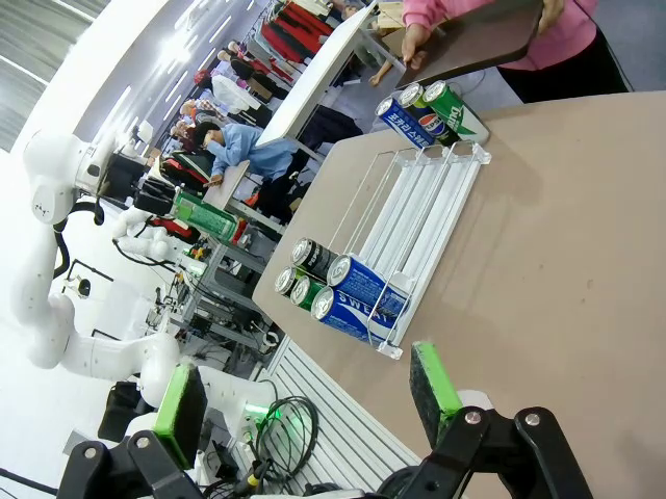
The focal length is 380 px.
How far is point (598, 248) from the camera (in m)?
0.376
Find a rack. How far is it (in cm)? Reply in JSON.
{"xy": [401, 234], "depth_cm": 70.2}
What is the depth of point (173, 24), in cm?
407.0
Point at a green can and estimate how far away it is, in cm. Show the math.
Pixel: (306, 288)
Opposite edges: (299, 306), (313, 279)
Apparent size = √((313 − 299)² + (306 − 279)²) = 30 px
Physical size ≈ 5.0 cm
Depth = focal length × physical size ÷ apparent size = 380 × 5.0 ÷ 30 = 63.3 cm
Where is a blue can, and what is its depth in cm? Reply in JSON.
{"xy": [350, 276], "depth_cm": 53.2}
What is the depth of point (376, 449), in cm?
69.6
